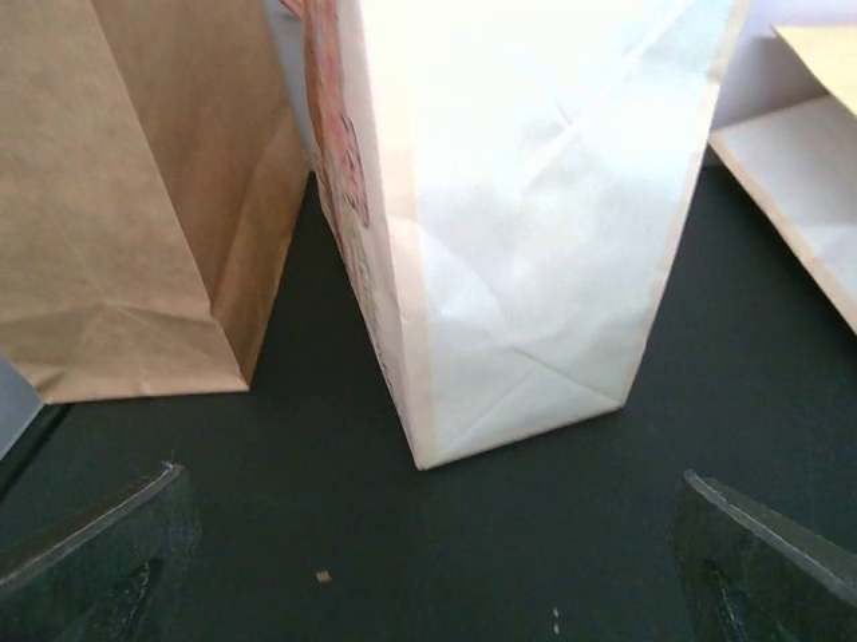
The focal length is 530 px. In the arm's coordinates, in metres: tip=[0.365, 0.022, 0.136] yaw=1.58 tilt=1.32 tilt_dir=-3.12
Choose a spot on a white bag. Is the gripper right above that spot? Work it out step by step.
White bag: at (510, 146)
Going straight down, the gripper lands: below the picture
Offset right in the picture ≈ 0.023 m
Offset up in the picture ≈ 0.097 m
Picture right, in the arm's axes = (cos(yaw), sin(yaw)) = (cos(1.58), sin(1.58)) = (-0.009, 1.000)
Picture up, in the arm's axes = (-sin(yaw), cos(yaw)) = (-1.000, -0.009)
Move = offset right * picture right + offset up * picture up = 0.023 * (-0.009, 1.000) + 0.097 * (-1.000, -0.009) = (-0.097, 0.022) m
New position = tip + move = (0.365, 0.022) + (-0.097, 0.022) = (0.268, 0.044) m
Distance to move = sqrt((-0.097)^2 + 0.022^2) = 0.099 m
Lined up (within 0.02 m)? 0.099 >= 0.02, so no
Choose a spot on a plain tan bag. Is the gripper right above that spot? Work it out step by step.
Plain tan bag: at (153, 161)
Going straight down, the gripper lands: below the picture
Offset right in the picture ≈ -0.109 m
Offset up in the picture ≈ 0.141 m
Picture right, in the arm's axes = (cos(yaw), sin(yaw)) = (cos(1.58), sin(1.58)) = (-0.009, 1.000)
Picture up, in the arm's axes = (-sin(yaw), cos(yaw)) = (-1.000, -0.009)
Move = offset right * picture right + offset up * picture up = -0.109 * (-0.009, 1.000) + 0.141 * (-1.000, -0.009) = (-0.140, -0.110) m
New position = tip + move = (0.365, 0.022) + (-0.140, -0.110) = (0.225, -0.088) m
Distance to move = sqrt((-0.140)^2 + (-0.110)^2) = 0.178 m
Lined up (within 0.02 m)? 0.178 >= 0.02, so no
